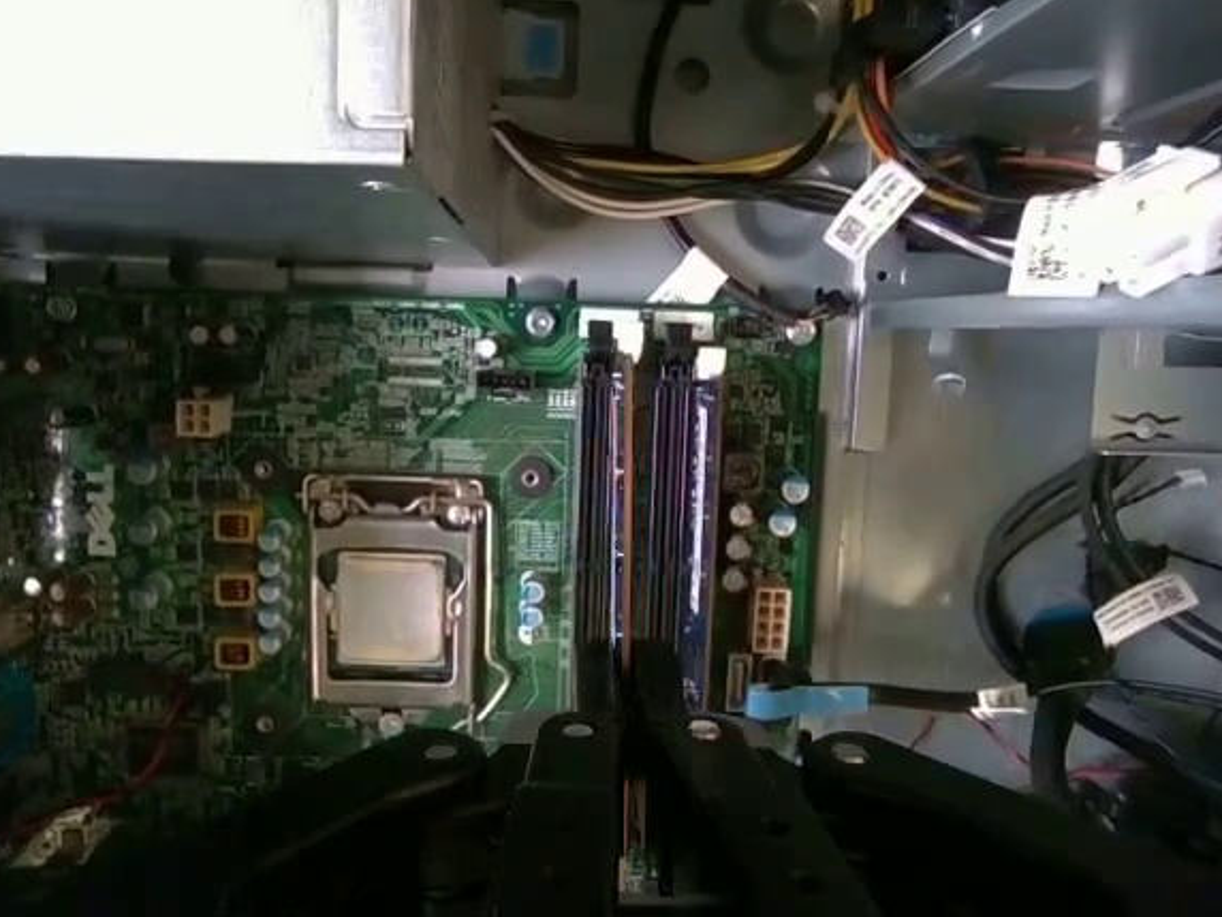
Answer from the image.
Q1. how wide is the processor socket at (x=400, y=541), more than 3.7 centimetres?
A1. yes

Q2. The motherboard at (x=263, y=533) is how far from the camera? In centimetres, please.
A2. 23.1 centimetres

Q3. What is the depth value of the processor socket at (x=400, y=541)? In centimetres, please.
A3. 23.5 centimetres

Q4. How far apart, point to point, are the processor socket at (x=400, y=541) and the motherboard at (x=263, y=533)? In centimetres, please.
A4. 3.7 centimetres

